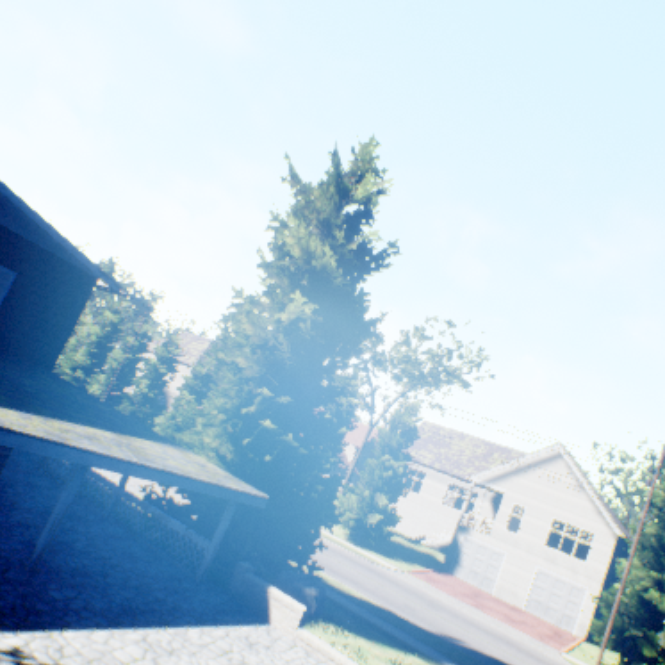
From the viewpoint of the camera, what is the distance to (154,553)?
1762 cm

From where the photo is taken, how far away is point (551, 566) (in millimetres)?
35950

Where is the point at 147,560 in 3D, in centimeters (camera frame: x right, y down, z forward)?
(-539, 673, 1661)

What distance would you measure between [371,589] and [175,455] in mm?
14273

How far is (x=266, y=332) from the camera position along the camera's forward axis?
60.1 ft

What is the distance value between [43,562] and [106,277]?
7.81 metres

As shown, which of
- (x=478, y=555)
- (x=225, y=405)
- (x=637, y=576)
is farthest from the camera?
(x=478, y=555)

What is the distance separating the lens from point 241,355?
18102 mm

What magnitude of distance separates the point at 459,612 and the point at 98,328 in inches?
1954

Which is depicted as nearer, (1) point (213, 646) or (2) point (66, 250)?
(1) point (213, 646)

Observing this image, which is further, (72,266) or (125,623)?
(72,266)

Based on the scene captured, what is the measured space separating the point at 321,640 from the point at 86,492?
10.9 m

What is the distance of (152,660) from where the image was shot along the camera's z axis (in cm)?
1056

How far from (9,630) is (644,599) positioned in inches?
1169

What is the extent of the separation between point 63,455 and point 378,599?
54.7 ft

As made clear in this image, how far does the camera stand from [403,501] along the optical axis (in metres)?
48.5

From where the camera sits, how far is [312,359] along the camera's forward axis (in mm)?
18459

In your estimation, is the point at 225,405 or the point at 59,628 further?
the point at 225,405

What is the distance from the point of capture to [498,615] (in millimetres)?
31957

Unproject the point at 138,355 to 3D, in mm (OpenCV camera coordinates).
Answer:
(-19683, 2589, 59384)

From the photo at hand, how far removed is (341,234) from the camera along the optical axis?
18.1 meters

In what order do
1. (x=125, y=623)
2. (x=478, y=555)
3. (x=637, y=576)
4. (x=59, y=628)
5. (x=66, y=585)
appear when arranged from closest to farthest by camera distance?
1. (x=59, y=628)
2. (x=125, y=623)
3. (x=66, y=585)
4. (x=637, y=576)
5. (x=478, y=555)

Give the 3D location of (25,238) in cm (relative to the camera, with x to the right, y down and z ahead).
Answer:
(-803, -242, 1568)
